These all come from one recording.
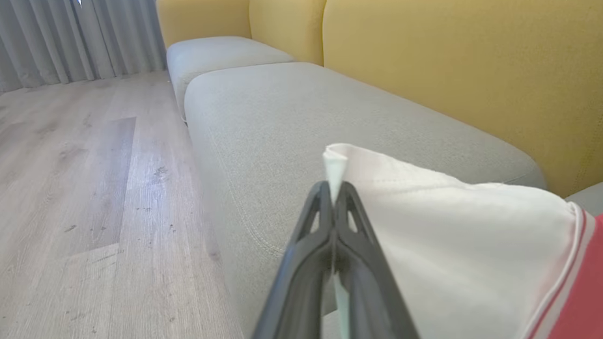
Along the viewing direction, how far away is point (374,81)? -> Roughly 105.8 cm
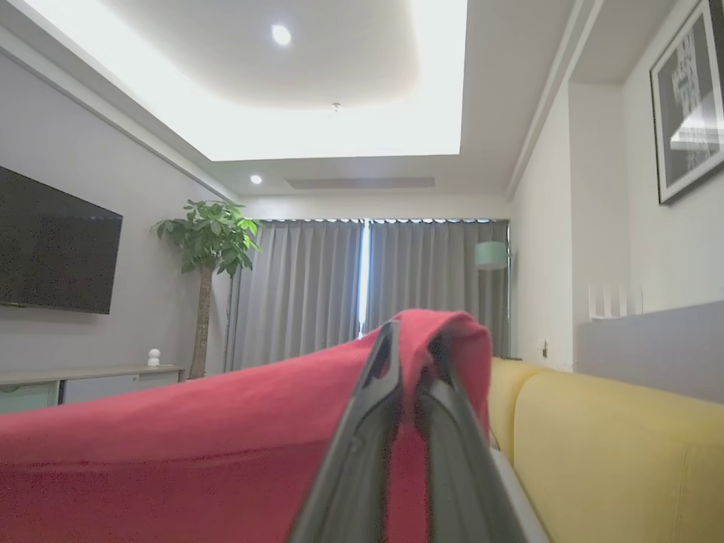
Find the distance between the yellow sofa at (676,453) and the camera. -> Roughly 43.4 cm
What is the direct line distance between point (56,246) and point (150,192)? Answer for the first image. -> Roughly 30.9 cm
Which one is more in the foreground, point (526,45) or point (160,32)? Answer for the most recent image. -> Point (526,45)
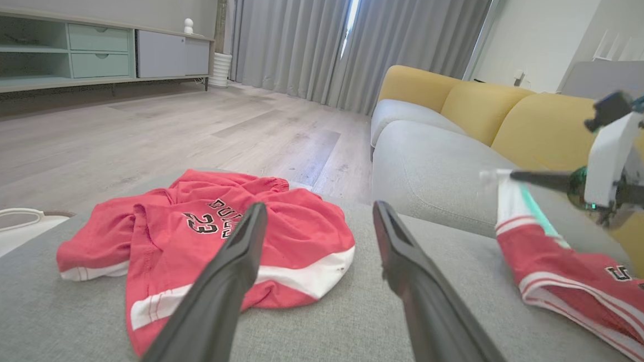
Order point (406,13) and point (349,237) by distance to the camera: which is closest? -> Point (349,237)
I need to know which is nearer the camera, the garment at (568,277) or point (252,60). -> The garment at (568,277)
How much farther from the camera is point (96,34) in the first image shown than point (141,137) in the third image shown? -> 140.2 cm
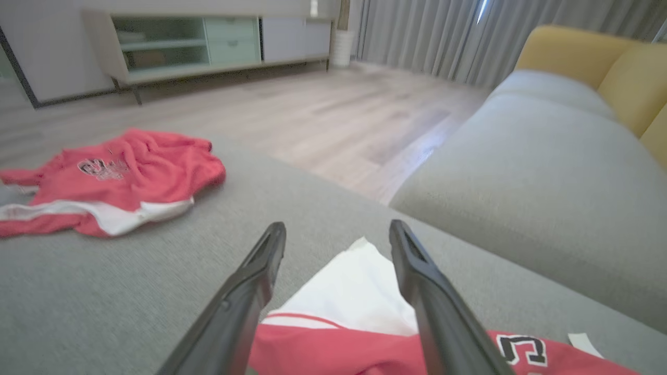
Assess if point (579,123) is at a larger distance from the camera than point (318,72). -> Nope
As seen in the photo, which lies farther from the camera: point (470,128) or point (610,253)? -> Point (470,128)
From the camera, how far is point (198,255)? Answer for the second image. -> Roughly 329.1 cm
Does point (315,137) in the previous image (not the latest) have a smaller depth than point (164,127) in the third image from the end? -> Yep
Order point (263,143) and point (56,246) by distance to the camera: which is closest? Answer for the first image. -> Point (263,143)
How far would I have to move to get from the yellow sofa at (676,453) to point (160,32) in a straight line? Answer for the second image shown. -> Roughly 296.0 cm
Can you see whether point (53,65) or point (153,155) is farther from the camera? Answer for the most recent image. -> Point (53,65)
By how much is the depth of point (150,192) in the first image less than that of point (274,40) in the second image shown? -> 113.9 cm
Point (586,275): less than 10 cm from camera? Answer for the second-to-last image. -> Nope
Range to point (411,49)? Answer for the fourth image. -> Roughly 313.3 cm
